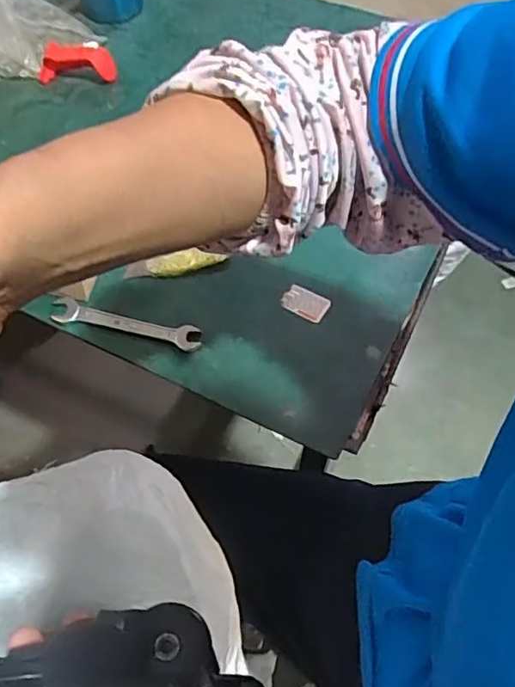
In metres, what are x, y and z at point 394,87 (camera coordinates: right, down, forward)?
(0.058, -0.108, 0.266)

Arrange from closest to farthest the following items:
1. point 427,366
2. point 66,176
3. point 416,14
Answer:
point 66,176 → point 416,14 → point 427,366

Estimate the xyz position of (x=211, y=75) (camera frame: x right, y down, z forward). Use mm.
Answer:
(-20, -108, 250)

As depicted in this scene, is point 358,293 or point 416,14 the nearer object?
point 358,293

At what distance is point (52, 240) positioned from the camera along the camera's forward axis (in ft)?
0.669

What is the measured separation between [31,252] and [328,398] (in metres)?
0.338

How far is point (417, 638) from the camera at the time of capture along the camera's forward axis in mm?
368

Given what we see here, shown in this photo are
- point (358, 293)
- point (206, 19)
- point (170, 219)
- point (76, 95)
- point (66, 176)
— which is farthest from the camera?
point (206, 19)

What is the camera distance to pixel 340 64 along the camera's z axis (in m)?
0.267

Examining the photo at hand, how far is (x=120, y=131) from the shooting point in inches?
8.69

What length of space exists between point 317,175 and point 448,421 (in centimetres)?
127.0

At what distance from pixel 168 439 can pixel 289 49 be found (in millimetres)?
1106

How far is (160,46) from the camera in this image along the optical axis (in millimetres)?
743

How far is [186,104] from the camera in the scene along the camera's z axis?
246 mm

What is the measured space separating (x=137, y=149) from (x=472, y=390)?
4.466ft

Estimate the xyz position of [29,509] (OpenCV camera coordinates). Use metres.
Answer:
(-0.190, 0.138, 0.459)

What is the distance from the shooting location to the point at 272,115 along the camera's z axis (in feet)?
0.808

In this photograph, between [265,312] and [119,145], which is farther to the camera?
[265,312]

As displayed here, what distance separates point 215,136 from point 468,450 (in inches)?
49.61

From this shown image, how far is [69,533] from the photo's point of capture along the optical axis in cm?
50.8

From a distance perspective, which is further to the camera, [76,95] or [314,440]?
[76,95]

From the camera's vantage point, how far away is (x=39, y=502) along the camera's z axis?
456mm
